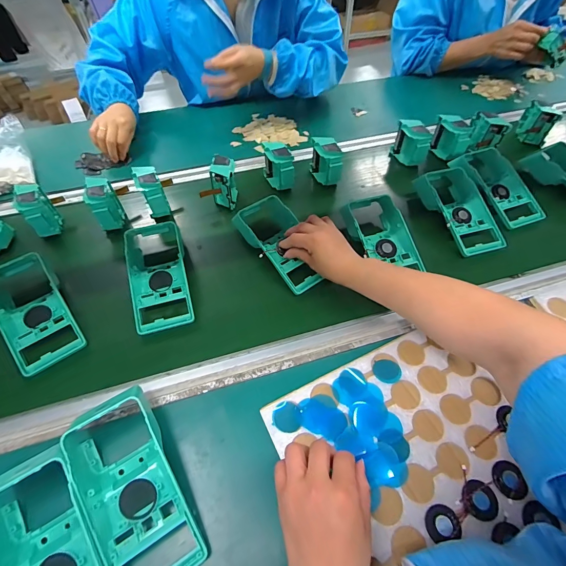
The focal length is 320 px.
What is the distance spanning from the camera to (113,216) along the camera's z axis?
1.850 feet

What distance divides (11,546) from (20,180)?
2.128ft

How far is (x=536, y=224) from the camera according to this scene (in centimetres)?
62.9

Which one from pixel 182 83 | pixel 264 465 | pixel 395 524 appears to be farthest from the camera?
pixel 182 83

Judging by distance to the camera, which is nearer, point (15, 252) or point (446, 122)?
point (15, 252)

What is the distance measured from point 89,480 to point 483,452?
1.391 feet

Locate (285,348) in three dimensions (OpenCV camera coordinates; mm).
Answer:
(4, 90, 440)

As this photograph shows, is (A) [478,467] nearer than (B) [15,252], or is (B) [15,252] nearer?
(A) [478,467]

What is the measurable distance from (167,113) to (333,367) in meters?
0.852

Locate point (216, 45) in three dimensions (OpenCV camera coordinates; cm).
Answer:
(-16.5, -58.9, 79.9)

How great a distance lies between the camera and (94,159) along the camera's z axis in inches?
28.33

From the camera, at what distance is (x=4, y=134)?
0.710 m

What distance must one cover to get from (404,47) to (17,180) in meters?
1.107

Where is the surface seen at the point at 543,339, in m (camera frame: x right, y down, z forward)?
(0.246, 0.053, 0.303)

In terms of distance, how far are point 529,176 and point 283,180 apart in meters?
0.537

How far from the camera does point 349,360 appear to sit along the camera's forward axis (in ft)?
1.379

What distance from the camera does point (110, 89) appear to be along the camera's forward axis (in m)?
0.719

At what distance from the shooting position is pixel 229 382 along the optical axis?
41.3 cm

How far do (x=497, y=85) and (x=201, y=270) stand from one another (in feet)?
3.306

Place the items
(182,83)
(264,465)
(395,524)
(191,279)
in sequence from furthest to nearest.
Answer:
1. (182,83)
2. (191,279)
3. (264,465)
4. (395,524)

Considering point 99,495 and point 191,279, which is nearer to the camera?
point 99,495

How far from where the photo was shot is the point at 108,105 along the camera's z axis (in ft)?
2.388

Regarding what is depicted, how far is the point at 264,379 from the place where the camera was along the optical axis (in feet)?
1.366
